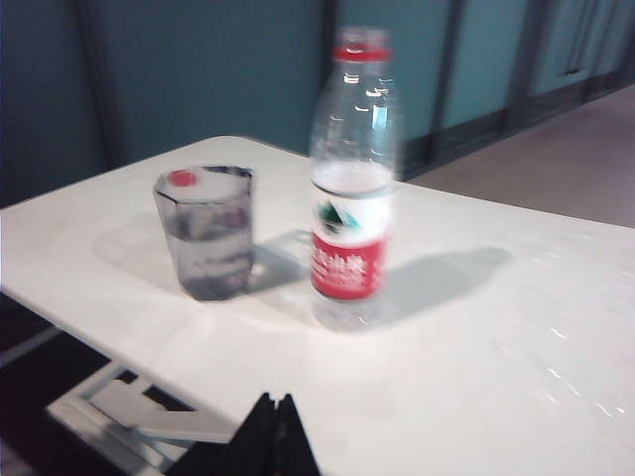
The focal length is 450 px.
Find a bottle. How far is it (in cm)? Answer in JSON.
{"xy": [353, 153], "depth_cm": 29.3}
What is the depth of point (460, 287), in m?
0.431
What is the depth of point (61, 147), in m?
1.315
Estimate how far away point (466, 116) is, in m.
2.964
